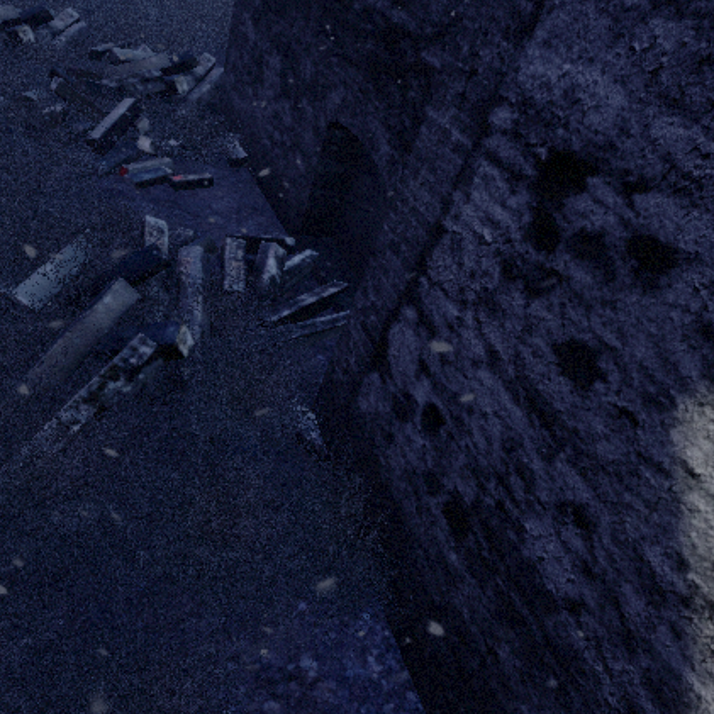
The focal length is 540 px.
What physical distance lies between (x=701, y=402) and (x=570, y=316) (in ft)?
1.74

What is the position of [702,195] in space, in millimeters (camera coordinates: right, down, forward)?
(979, -452, 1600)

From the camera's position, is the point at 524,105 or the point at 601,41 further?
the point at 524,105

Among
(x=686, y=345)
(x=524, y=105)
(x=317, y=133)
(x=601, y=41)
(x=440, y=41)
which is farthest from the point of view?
(x=317, y=133)

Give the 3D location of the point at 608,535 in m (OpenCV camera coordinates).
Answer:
(0.85, 0.61, 1.86)

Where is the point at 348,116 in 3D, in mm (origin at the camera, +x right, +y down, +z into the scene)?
(-85, -2102, 4880)

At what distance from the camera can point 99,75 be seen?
6.69 m

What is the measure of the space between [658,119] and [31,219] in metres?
4.36

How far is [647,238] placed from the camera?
174 cm

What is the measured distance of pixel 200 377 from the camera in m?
3.63

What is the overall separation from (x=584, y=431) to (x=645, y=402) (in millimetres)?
253

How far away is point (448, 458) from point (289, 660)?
137cm

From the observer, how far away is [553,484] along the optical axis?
2.06 metres

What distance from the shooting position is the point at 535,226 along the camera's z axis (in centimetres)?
213

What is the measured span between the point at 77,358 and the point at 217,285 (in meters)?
1.34

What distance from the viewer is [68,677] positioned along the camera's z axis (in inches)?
83.3

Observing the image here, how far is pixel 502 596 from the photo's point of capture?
2293 millimetres

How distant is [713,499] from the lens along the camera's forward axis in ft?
5.15

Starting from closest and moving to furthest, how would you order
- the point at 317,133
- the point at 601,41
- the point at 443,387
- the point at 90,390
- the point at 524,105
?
1. the point at 601,41
2. the point at 524,105
3. the point at 443,387
4. the point at 90,390
5. the point at 317,133

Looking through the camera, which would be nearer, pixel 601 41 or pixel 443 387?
pixel 601 41

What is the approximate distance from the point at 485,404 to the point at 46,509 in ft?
7.27

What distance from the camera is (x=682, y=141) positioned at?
165cm

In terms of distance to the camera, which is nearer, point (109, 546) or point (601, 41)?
point (601, 41)
